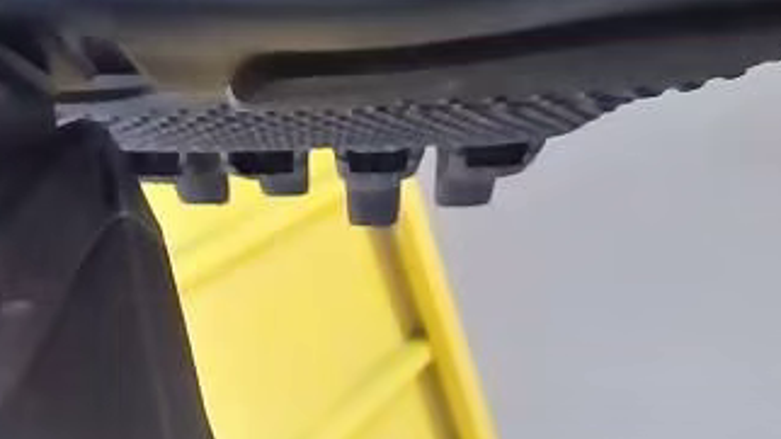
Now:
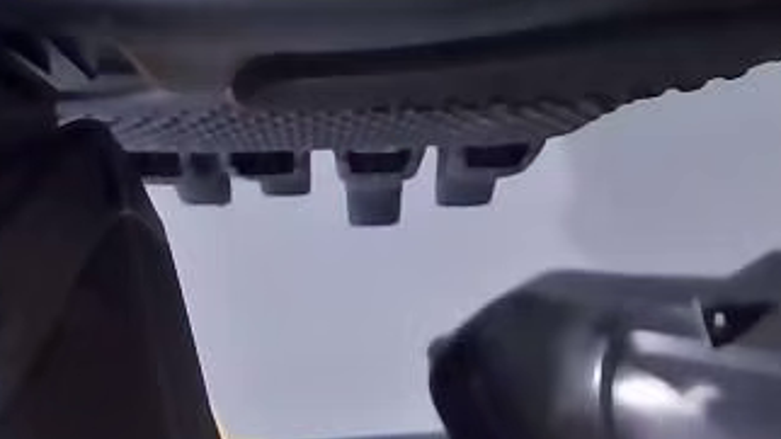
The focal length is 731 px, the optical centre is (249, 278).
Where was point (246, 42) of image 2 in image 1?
on the gripper
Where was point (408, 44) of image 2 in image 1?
on the gripper
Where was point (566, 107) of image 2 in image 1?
on the gripper
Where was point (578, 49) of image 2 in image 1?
on the gripper
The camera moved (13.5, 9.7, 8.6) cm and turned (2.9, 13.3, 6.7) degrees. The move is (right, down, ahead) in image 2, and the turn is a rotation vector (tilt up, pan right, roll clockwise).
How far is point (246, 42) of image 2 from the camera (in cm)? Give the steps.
In image 1: it moves with the camera, so can't triangulate
Depth ~ 6.0 cm
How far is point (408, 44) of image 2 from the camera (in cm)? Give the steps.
In image 1: it moves with the camera, so can't triangulate
Depth ~ 6.2 cm
